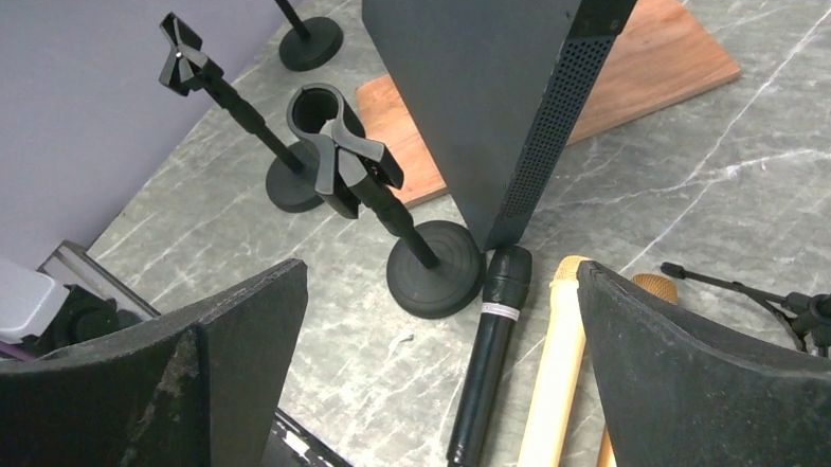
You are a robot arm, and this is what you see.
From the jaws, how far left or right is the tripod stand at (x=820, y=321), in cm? right by 26.9
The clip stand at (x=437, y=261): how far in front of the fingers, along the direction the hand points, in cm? 19.1
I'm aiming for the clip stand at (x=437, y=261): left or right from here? left
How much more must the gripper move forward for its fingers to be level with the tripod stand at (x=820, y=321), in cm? 7.0
